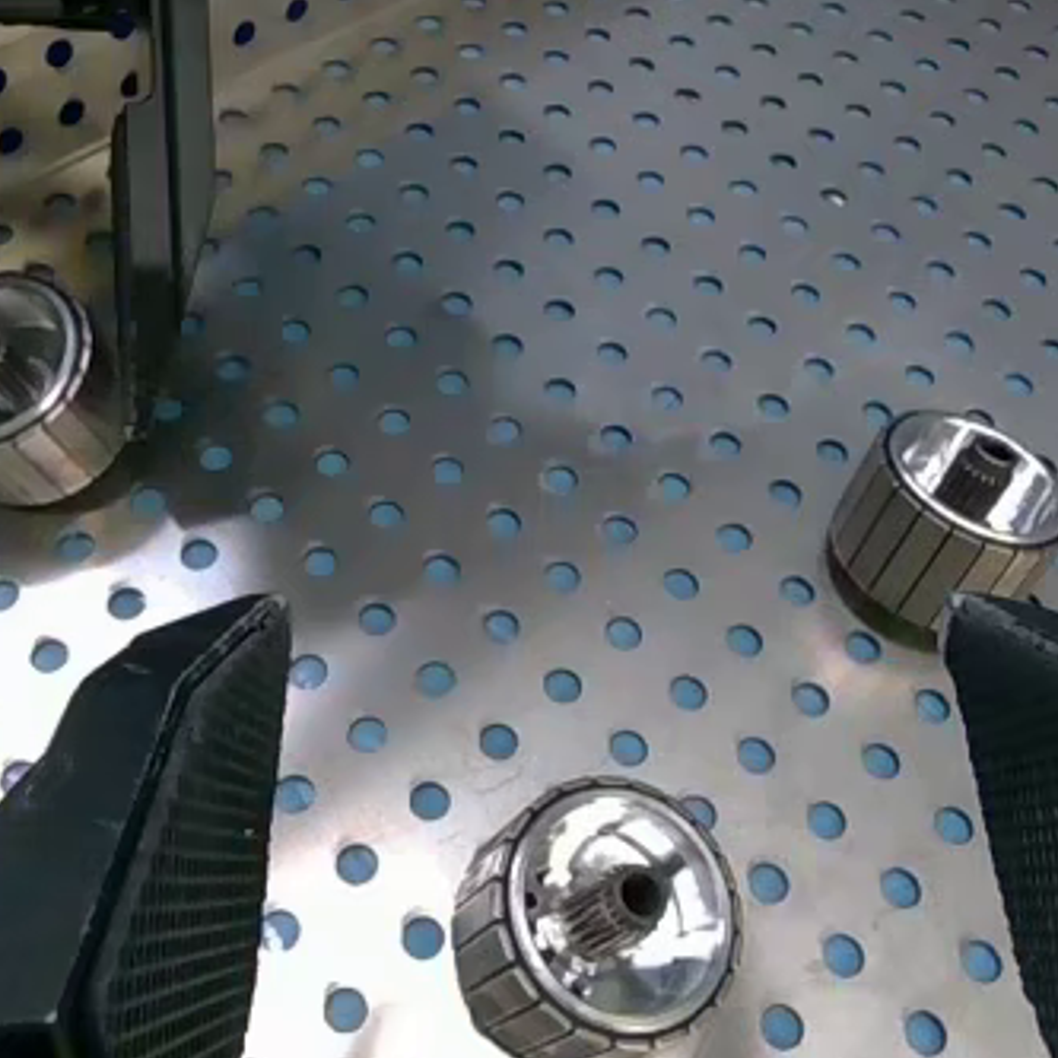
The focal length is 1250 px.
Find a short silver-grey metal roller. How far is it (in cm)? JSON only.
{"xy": [595, 929], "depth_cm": 16.4}
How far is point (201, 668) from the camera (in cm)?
8.6
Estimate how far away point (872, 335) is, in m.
0.260
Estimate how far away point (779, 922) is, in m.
0.189
